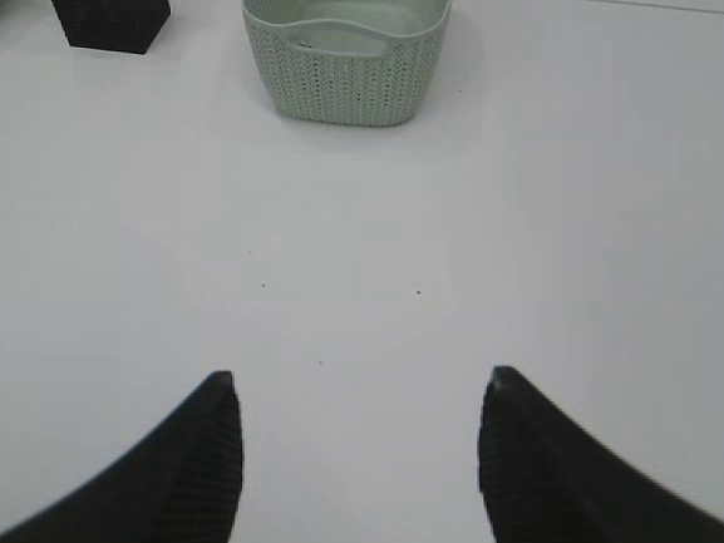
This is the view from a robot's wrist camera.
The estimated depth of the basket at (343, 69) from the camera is 0.439 m.
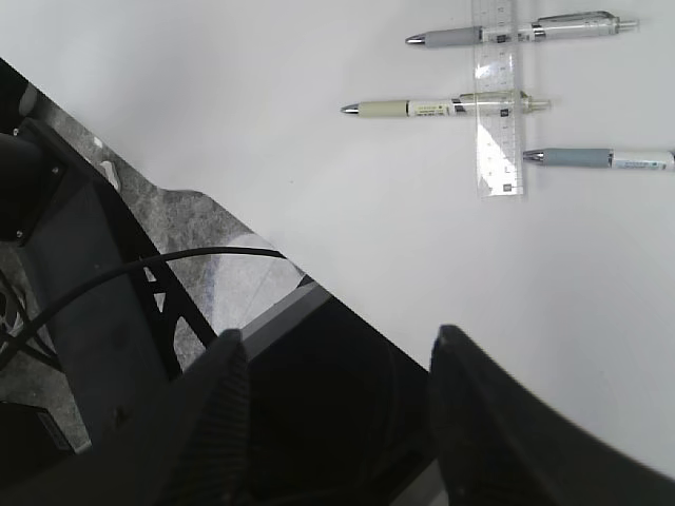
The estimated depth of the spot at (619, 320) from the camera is 0.325 m.
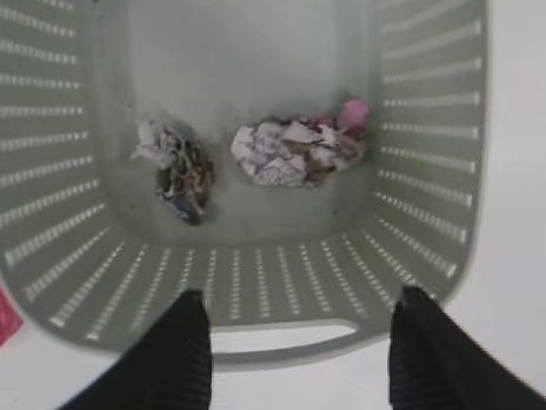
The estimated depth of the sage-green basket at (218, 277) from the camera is 0.239 m.
